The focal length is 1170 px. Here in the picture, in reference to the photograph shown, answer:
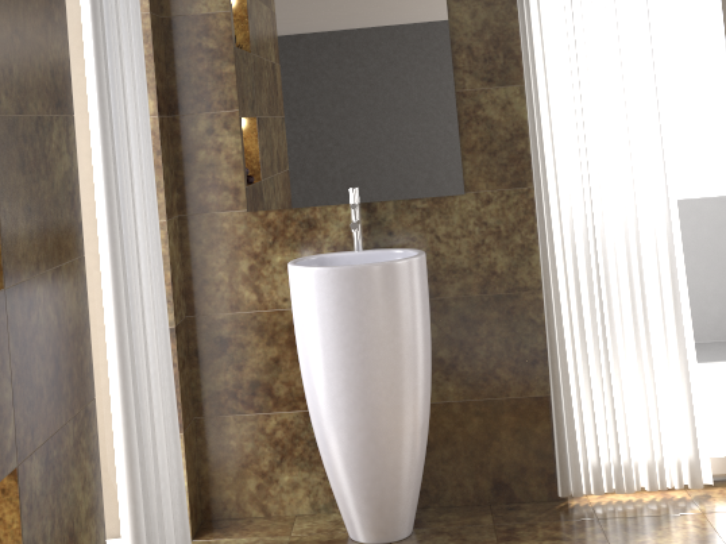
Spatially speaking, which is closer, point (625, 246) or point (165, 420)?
point (165, 420)

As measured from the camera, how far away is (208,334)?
4.22 meters

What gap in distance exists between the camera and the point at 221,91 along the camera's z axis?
410 centimetres

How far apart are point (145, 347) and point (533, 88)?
161 centimetres

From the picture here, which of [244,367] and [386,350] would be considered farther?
[244,367]

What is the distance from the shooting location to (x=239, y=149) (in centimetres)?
413

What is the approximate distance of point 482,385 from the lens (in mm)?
4201

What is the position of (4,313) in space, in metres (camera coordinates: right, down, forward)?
(-0.73, 0.08, 2.39)

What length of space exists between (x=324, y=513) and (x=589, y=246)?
4.29 ft

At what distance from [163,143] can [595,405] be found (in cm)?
172

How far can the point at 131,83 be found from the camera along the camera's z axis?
3.38 meters

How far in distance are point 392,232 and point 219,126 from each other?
0.72 metres

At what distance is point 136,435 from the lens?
10.4 ft

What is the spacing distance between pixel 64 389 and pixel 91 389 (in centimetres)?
22

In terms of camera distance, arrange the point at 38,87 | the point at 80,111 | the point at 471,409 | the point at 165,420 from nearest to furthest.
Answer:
the point at 38,87, the point at 165,420, the point at 80,111, the point at 471,409

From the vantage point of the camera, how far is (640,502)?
13.6ft

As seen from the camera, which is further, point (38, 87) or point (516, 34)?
point (516, 34)

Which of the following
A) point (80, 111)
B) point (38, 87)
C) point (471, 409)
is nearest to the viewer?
point (38, 87)

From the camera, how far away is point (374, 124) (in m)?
4.09

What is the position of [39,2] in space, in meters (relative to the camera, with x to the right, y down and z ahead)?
(-0.77, -0.64, 2.68)

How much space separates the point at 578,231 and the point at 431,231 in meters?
0.50

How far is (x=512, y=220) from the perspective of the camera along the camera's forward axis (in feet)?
13.5

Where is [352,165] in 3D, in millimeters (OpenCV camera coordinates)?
(-35, -375, 4112)
